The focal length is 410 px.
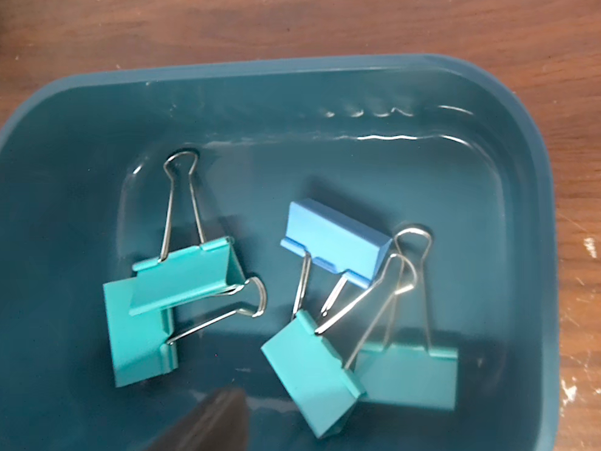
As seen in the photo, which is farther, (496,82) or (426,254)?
(426,254)

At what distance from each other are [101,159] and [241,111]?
0.292ft

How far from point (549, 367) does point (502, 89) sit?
3.77 inches

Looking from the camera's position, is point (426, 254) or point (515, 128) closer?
point (515, 128)

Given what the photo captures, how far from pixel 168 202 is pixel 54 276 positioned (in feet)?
0.202

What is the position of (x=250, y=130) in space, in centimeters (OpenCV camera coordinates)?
(-2.6, -5.1, 24.6)

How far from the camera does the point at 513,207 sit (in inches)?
7.42

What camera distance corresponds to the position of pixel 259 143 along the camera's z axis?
0.813 feet

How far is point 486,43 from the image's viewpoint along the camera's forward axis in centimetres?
19.8

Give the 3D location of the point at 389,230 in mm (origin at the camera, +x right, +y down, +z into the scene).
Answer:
(49, 3, 216)

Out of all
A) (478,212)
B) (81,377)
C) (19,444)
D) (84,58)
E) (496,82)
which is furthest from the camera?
(84,58)

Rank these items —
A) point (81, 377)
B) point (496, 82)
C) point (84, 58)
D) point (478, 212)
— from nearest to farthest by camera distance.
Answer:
point (496, 82), point (478, 212), point (81, 377), point (84, 58)

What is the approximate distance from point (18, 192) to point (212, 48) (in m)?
0.119

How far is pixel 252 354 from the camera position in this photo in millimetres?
247

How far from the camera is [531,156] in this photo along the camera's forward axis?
13.7cm

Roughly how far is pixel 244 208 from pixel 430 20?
0.479ft

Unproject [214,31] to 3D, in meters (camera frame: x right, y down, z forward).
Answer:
(-0.050, -0.113, 0.265)

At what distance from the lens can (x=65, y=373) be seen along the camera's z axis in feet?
0.831

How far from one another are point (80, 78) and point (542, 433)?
236 mm

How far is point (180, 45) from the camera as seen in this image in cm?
27.4

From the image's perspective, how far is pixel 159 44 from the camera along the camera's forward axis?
11.03 inches

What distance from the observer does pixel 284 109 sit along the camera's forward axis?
212mm

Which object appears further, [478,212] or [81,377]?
[81,377]
